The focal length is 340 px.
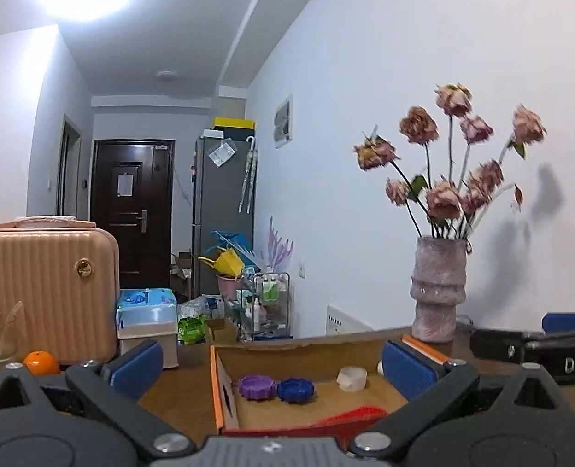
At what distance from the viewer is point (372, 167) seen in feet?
1.90

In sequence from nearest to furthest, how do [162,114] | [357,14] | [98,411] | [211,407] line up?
[98,411], [211,407], [357,14], [162,114]

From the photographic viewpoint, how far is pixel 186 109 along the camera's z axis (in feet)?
14.76

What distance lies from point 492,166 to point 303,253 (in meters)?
1.49

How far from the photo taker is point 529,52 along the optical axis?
630mm

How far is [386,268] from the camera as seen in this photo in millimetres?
1286

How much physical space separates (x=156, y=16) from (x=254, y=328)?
262.8 centimetres

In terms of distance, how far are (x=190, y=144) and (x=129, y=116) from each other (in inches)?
38.90

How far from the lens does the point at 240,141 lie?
3172 millimetres

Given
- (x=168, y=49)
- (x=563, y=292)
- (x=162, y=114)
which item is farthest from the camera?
(x=162, y=114)

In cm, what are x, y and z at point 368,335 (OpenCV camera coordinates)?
(19.7, 24.1, 78.7)

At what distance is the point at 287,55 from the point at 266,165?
940 mm

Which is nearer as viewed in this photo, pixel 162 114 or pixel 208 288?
pixel 208 288

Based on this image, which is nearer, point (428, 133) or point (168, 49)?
point (428, 133)

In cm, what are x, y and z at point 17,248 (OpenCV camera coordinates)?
(-42.7, 1.5, 42.3)

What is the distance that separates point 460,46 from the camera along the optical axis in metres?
0.86

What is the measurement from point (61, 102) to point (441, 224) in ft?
11.58

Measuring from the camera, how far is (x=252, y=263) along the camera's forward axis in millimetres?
2599

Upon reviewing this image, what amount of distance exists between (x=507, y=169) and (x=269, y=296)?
1.64 metres

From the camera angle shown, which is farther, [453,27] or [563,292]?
[453,27]

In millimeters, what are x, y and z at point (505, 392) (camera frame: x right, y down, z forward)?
(58, 40, 70)

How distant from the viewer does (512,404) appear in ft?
0.21

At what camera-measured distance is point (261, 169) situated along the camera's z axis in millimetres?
3010
